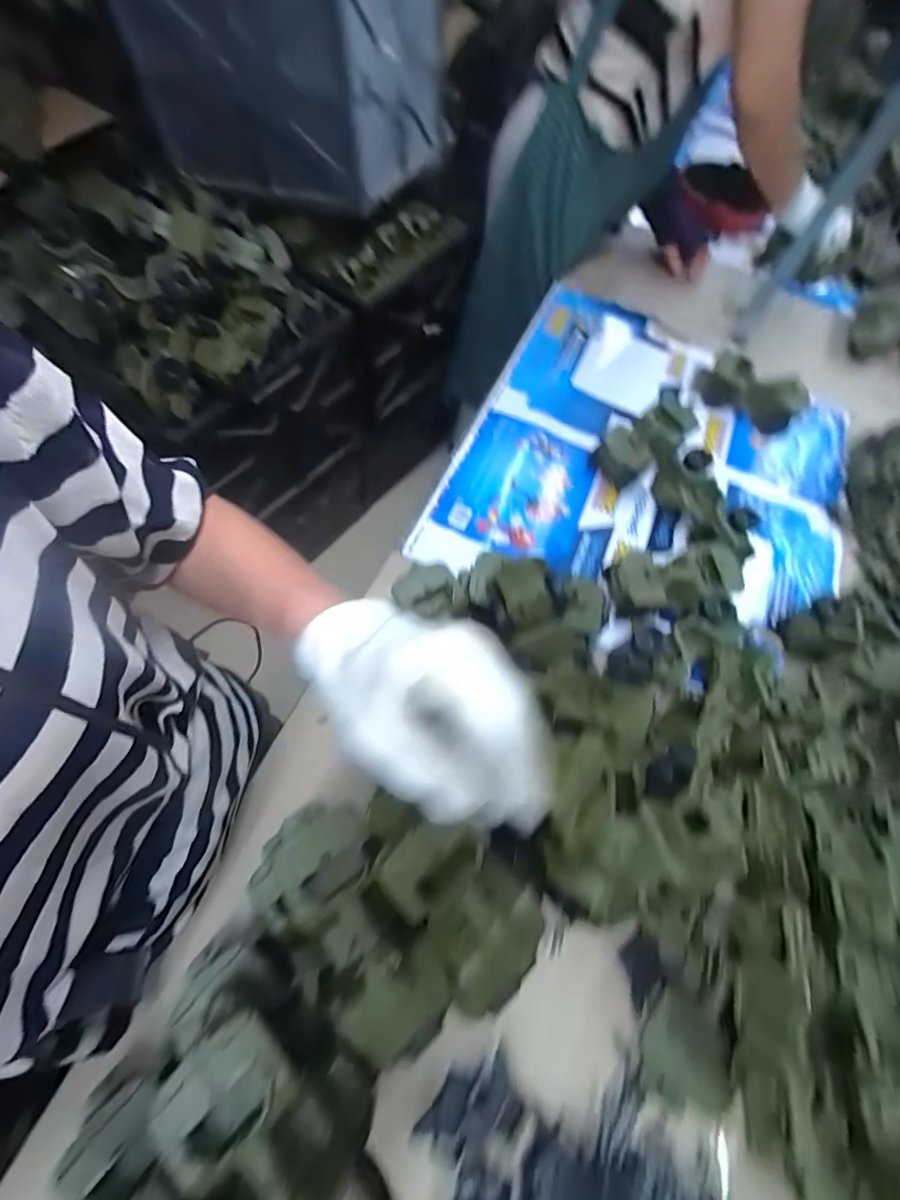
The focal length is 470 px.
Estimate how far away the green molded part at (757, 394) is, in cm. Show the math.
Opposite edges: (703, 369), (797, 416)
Real span ≈ 19.0 cm
Apparent span = √((797 − 703)² + (416 − 369)²) = 105 px
Distance = focal length × real span / apparent span = 470 × 19.0 / 105 = 85.0 cm
